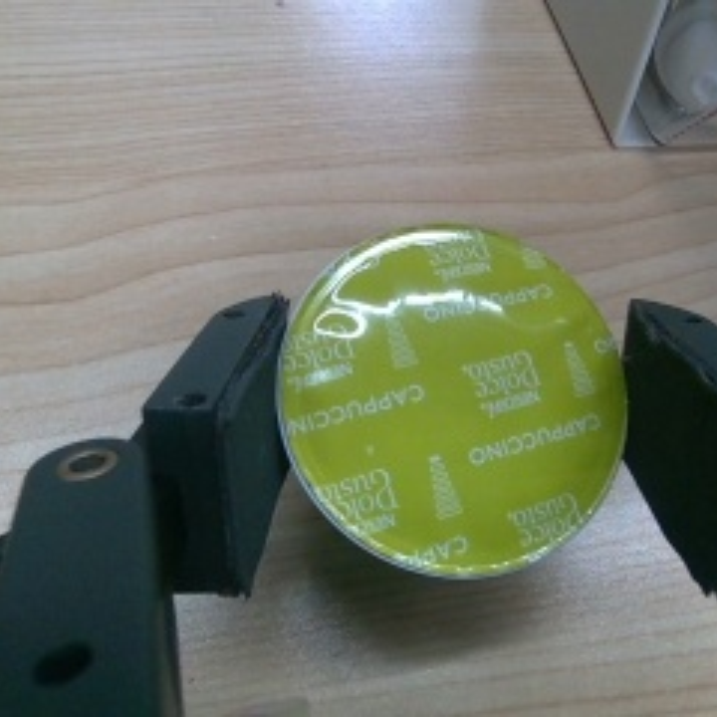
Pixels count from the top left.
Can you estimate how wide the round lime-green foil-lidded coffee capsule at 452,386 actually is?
4.8cm
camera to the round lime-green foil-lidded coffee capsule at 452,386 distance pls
8.7cm
